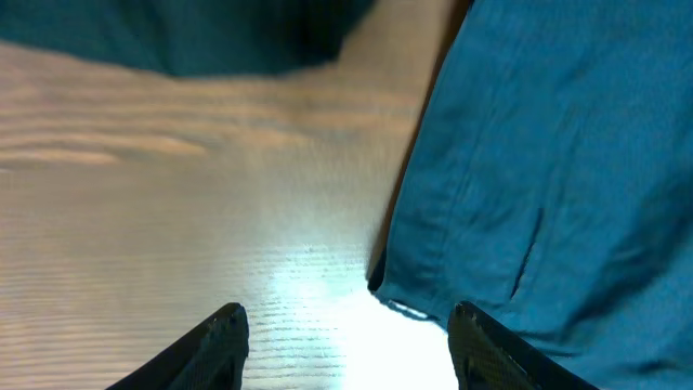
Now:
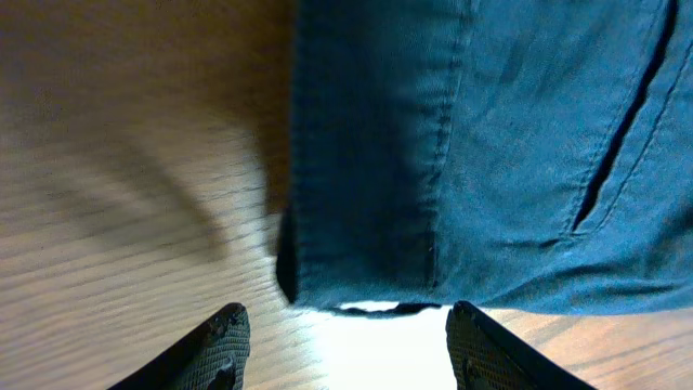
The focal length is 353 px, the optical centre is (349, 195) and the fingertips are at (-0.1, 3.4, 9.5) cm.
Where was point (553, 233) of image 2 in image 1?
[499, 300]
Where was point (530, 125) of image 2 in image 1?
[482, 242]
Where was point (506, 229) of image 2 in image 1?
[474, 290]
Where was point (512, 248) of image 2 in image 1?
[479, 302]
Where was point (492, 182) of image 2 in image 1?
[465, 265]
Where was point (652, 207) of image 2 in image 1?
[556, 301]
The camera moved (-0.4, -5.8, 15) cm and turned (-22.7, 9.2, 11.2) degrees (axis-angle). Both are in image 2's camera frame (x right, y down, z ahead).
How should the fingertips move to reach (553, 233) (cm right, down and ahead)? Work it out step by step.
Match in image 1: (499, 300)
Lens distortion: small
With the camera's turn undone = (499, 300) rotated by (22.7, -9.2, -11.2) degrees = (436, 133)
Disparity in x = 436 − 553 = -117 px
Pixels from centre = 436 − 349 = 87 px
Depth = (focal length × move right − pixels from centre × move ahead) ÷ disparity = (353 × (-0.4) − 87 × 15) ÷ (-117) = (-141.2 − 1305) ÷ (-117) = -1446.2 ÷ (-117) = 12.4 cm
Right of the camera = (x − centre x) × depth ÷ focal length = (553 − 349) × 12.4 ÷ 353 = 7.2 cm
Down from the camera = (y − centre y) × depth ÷ focal length = (233 − 195) × 12.4 ÷ 353 = 1.3 cm
Offset = (right, down, depth) − fingertips = (7.2, 1.3, 12.4) − (-0.1, 3.4, 9.5) = (7.3, -2.1, 2.9) cm
If I closed now, would that point be between the fingertips? no
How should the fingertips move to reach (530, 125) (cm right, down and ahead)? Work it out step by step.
Match in image 1: (482, 242)
Lens distortion: small
With the camera's turn undone = (482, 242) rotated by (22.7, -9.2, -11.2) degrees = (417, 80)
Disparity in x = 417 − 530 = -113 px
Pixels from centre = 417 − 349 = 68 px
Depth = (focal length × move right − pixels from centre × move ahead) ÷ disparity = (353 × (-0.4) − 68 × 15) ÷ (-113) = (-141.2 − 1020) ÷ (-113) = -1161.2 ÷ (-113) = 10.3 cm
Right of the camera = (x − centre x) × depth ÷ focal length = (530 − 349) × 10.3 ÷ 353 = 5.3 cm
Down from the camera = (y − centre y) × depth ÷ focal length = (125 − 195) × 10.3 ÷ 353 = -2.0 cm
Offset = (right, down, depth) − fingertips = (5.3, -2.0, 10.3) − (-0.1, 3.4, 9.5) = (5.4, -5.4, 0.8) cm
If I closed now, would that point be between the fingertips? no
